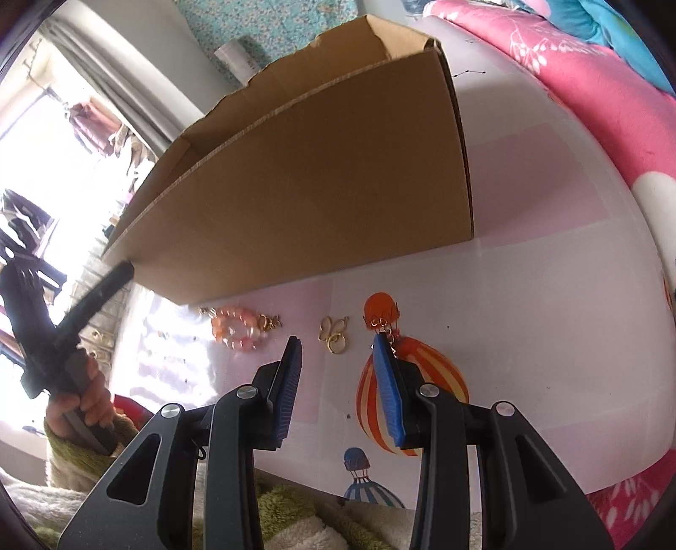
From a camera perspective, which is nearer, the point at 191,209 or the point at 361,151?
the point at 361,151

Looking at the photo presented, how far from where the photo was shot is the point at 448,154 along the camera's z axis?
88mm

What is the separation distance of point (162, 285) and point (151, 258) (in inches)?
2.11

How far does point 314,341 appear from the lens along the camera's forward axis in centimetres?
16.3

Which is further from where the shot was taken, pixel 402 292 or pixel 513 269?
pixel 402 292

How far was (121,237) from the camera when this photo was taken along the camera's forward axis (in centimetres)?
14.7

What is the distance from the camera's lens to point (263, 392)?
3.21 inches

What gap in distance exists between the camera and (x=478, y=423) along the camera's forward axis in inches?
2.58

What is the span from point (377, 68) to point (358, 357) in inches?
5.45

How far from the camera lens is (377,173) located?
0.10 metres

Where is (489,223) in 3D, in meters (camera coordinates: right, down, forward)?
(0.093, -0.034, 0.136)

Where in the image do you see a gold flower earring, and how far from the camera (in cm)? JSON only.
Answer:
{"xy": [333, 336], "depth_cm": 15.7}

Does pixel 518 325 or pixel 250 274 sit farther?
pixel 250 274

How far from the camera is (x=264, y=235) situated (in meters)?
0.14

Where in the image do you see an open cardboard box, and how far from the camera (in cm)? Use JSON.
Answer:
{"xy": [317, 177], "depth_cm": 10.8}

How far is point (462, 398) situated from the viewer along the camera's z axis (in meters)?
0.11

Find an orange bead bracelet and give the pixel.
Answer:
(238, 332)

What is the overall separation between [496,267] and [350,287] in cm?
9.1

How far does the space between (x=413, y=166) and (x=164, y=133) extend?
6.297ft

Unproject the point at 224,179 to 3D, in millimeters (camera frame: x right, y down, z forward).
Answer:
(-52, -47, 108)
